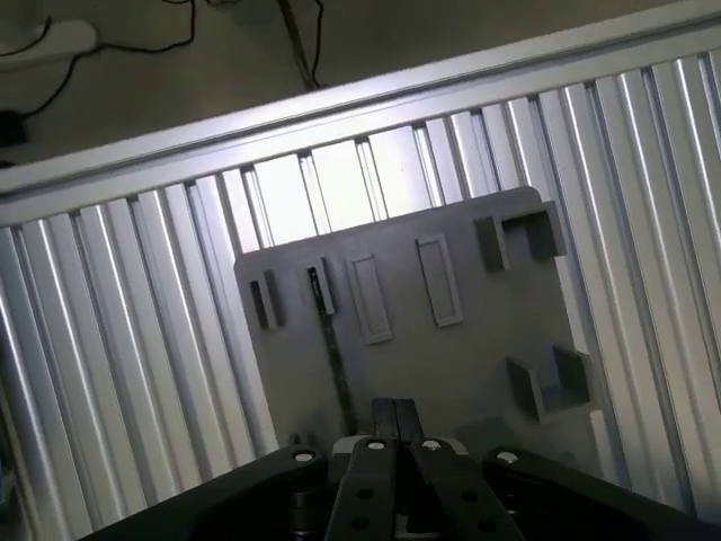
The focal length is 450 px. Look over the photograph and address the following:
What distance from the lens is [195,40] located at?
1.15 metres

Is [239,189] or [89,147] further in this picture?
[89,147]

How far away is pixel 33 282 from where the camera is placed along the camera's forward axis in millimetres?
298

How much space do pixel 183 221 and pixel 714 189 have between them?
364 mm

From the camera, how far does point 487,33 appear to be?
1126mm

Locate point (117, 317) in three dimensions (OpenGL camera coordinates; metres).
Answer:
(-0.163, -0.028, -0.297)

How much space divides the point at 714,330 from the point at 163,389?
379mm

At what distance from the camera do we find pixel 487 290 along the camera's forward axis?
0.29 m

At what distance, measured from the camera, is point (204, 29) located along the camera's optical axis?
1.15 m

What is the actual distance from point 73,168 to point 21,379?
0.15 metres

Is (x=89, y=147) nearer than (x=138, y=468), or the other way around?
(x=138, y=468)

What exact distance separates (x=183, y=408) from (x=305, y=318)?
106mm

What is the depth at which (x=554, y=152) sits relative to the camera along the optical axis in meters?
0.30

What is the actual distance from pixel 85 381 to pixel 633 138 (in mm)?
410

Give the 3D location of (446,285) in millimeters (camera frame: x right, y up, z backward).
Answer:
(56, -6, -284)

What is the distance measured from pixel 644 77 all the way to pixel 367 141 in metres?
0.20

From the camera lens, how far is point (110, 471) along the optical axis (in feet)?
0.98

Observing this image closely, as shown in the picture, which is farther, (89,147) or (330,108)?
(89,147)

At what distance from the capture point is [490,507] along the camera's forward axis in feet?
0.26

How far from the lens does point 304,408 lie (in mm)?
290

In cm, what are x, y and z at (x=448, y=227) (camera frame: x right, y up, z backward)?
(5.8, 3.2, -29.0)
